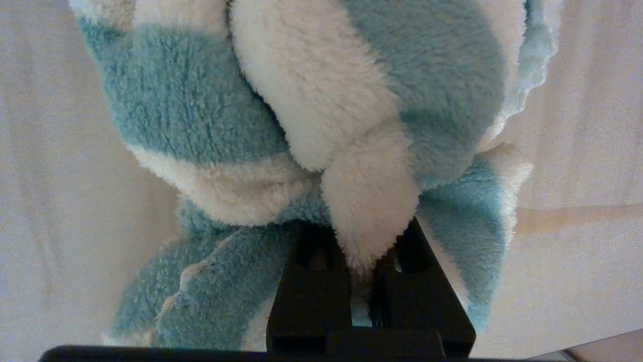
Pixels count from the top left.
[request] Camera distance of pixel <89, 336>?
[reply] 17.8 centimeters.
